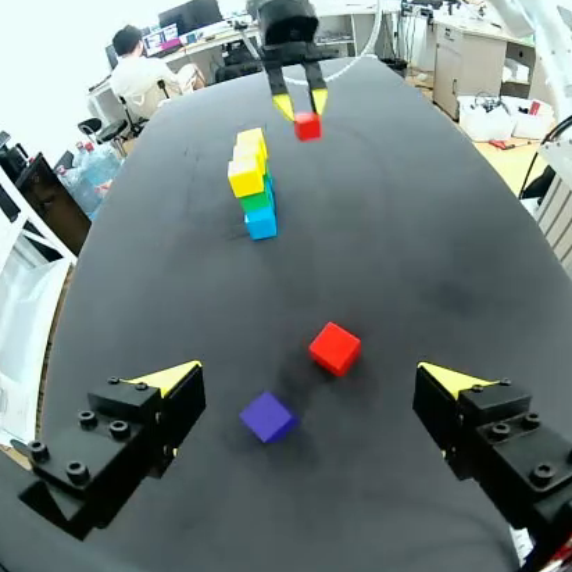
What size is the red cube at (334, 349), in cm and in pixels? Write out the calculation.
Physical size: about 3.4 cm
Edges: (323, 366), (346, 331)
Size in pixels = sqrt((346 - 323)^2 + (366 - 331)^2) = 42 px
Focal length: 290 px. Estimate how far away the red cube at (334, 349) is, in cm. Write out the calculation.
Distance = focal length * physical size / size in pixels = 290 * 3.4 / 42 = 23.5 cm
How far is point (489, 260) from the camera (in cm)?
27.7
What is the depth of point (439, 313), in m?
0.255
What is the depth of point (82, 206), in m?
1.606
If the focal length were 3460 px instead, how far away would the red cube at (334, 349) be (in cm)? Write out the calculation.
Distance = focal length * physical size / size in pixels = 3460 * 3.4 / 42 = 280.1 cm
